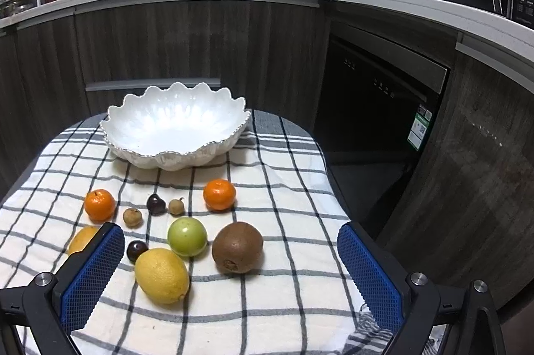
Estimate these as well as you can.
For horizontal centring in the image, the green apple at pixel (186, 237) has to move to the right.
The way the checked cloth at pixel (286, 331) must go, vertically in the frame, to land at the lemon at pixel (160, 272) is up.
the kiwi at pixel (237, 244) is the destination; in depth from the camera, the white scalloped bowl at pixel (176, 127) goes closer
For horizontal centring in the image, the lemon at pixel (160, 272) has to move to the right.
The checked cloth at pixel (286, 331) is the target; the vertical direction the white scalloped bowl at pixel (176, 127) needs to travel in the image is down.
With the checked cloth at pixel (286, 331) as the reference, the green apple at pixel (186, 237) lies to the left in the picture.
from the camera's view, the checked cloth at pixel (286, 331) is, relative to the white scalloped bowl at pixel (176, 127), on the right.
